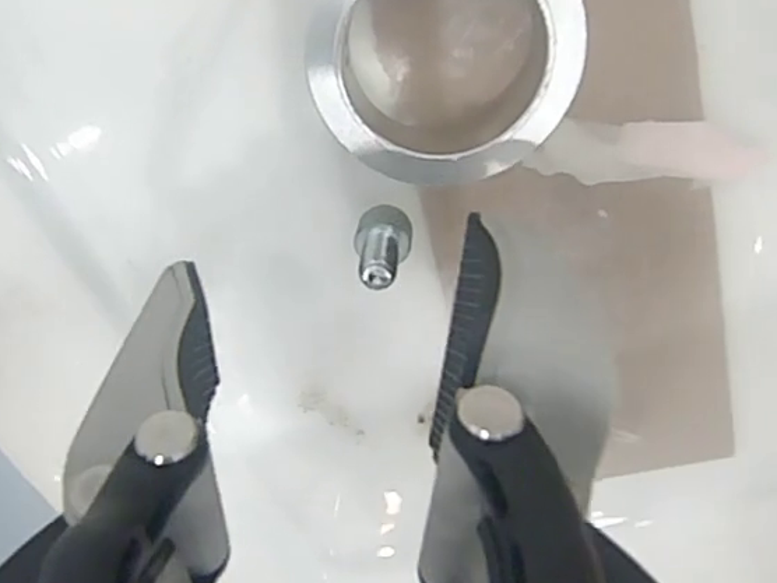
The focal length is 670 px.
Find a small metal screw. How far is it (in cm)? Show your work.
Location: (385, 235)
Edge pixels: (361, 281), (398, 209)
Size in pixels = sqrt((398 - 361)**2 + (281 - 209)**2) = 81 px
Real size ~ 1.8 cm
Depth = focal length * real size / size in pixels = 670 * 1.8 / 81 = 14.9 cm
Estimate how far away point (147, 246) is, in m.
0.165
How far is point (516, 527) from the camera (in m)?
0.076
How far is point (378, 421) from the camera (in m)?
0.186
